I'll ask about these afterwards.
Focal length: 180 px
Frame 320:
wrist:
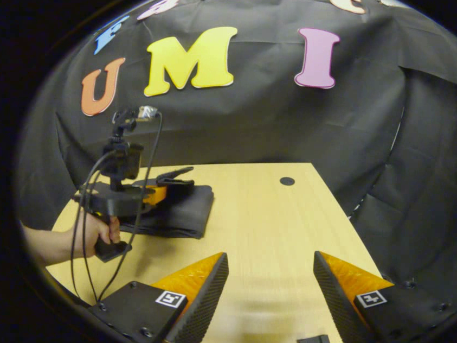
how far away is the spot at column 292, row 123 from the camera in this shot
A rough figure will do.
About 59 centimetres
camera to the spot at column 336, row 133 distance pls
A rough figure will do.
About 58 centimetres
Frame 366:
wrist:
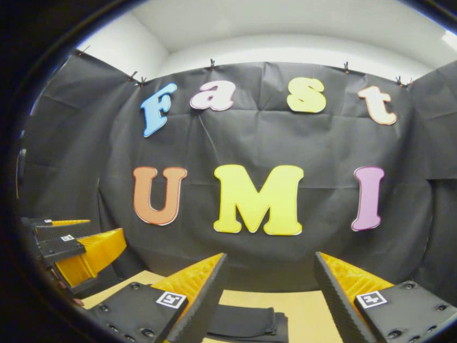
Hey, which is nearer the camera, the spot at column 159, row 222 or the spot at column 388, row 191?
The spot at column 388, row 191
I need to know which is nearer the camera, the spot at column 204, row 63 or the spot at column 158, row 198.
The spot at column 158, row 198
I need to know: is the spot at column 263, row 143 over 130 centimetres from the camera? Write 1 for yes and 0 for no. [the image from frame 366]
0
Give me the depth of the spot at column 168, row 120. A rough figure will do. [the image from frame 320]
About 65 centimetres
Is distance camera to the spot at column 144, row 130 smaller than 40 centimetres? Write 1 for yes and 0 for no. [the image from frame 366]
0
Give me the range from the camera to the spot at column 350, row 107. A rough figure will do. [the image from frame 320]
About 51 centimetres
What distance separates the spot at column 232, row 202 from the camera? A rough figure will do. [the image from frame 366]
About 71 centimetres
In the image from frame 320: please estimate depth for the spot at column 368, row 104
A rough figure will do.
About 48 centimetres
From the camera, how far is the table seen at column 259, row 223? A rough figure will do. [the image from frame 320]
About 44 centimetres
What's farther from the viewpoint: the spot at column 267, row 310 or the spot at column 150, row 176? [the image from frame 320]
The spot at column 150, row 176
